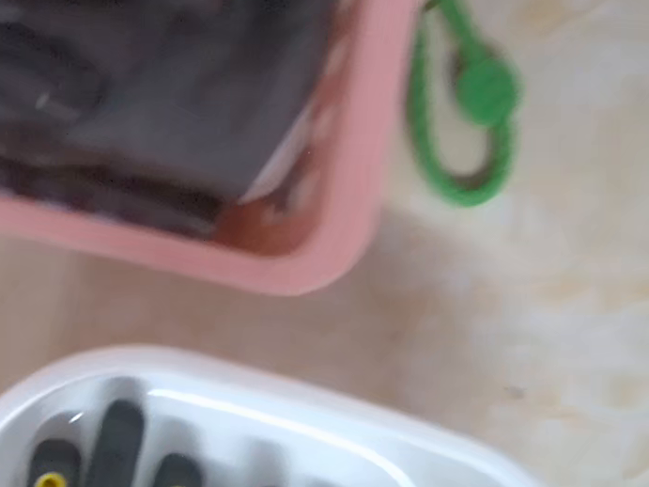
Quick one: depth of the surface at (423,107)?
22 cm

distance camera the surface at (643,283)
25 cm

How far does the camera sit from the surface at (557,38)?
24 cm

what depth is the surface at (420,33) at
23 cm

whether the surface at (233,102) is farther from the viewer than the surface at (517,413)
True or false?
False

